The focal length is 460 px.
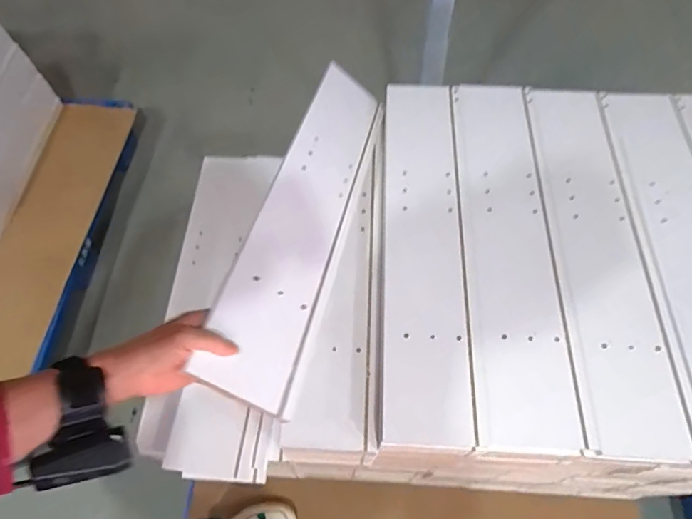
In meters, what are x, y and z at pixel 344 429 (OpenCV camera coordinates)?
(-0.002, 0.205, 0.560)

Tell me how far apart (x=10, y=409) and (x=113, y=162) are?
4.343ft

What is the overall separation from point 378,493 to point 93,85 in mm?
1604

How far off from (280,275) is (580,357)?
37.2 centimetres

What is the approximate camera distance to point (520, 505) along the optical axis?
96.6cm

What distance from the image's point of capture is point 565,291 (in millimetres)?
597

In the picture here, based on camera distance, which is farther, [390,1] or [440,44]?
[390,1]

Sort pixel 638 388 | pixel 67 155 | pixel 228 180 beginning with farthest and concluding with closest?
pixel 67 155, pixel 228 180, pixel 638 388

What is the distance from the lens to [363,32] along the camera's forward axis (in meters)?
2.042

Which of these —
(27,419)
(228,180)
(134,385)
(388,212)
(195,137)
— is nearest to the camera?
(27,419)

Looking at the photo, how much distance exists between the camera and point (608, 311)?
0.583 metres

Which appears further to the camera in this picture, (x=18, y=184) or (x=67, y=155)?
(x=67, y=155)

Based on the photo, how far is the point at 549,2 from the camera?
68.82 inches

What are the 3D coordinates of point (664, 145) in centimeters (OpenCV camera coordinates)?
(48.4, -17.3, 70.6)

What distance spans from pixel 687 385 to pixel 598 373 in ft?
0.329

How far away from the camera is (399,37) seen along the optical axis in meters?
2.038

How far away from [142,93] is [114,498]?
53.23 inches

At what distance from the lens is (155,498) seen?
1.052 meters

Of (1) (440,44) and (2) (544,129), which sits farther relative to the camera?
(1) (440,44)

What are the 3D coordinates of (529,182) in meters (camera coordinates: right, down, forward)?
(0.267, -0.112, 0.677)

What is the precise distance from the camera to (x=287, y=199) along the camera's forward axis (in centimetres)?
57.3

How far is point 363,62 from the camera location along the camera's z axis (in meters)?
2.093

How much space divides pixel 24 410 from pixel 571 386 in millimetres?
543
